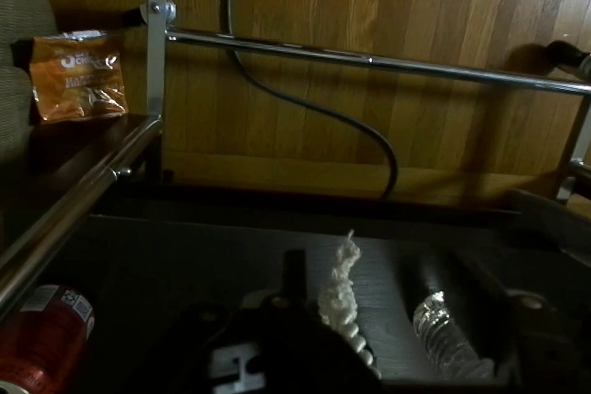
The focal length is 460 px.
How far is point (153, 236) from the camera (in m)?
0.402
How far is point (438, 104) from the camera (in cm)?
81.7
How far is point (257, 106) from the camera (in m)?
0.793
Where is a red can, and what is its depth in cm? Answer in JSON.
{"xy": [9, 385], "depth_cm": 30.3}
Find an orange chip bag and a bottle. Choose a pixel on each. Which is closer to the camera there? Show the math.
Orange chip bag: pixel (76, 70), depth: about 70.3 cm
Bottle: pixel (459, 364), depth: about 38.3 cm
Compare the depths: 38.3 < 70.3
Closer: bottle
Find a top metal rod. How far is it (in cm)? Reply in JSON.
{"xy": [187, 36], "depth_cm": 69.0}
